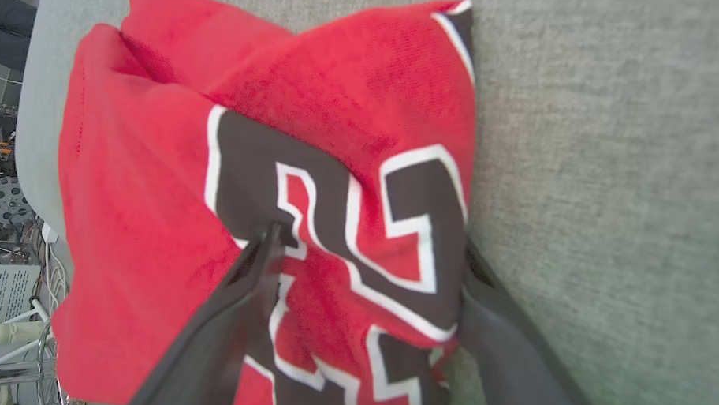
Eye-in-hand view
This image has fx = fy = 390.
From where this photo was taken, how far away is the spot at pixel (288, 93) in cm? No need to be exact.
Answer: 10 centimetres, roughly.
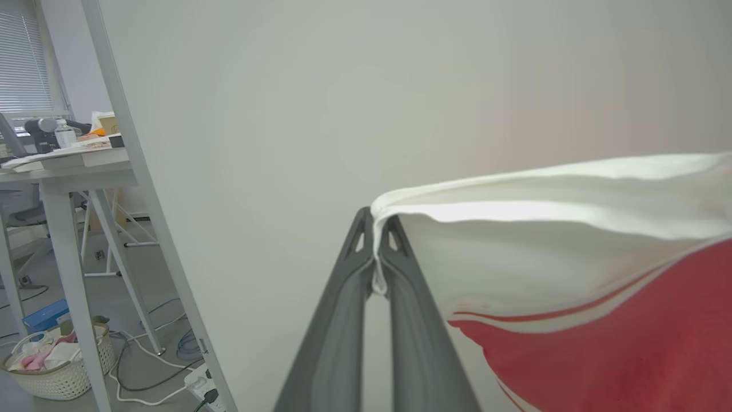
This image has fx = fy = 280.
From where this photo was taken, how far away is the spot at pixel (159, 68) in cm? No need to be exact.
Answer: 32 centimetres, roughly.
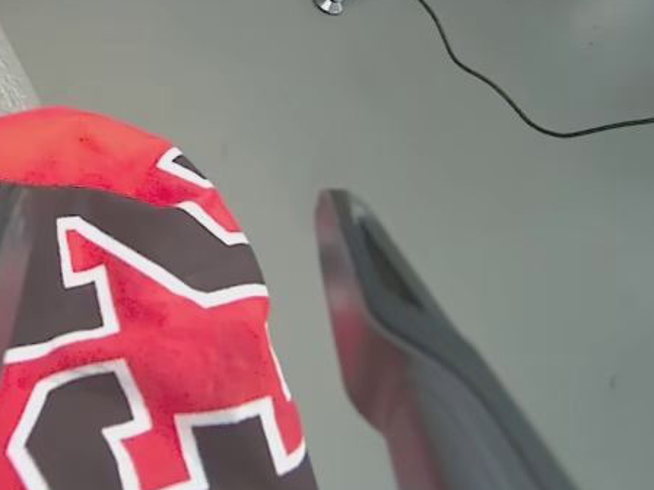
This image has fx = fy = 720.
From where this photo was taken, how far away is the spot at pixel (457, 156) in cm? No need to be exact.
Answer: 90 centimetres, roughly.
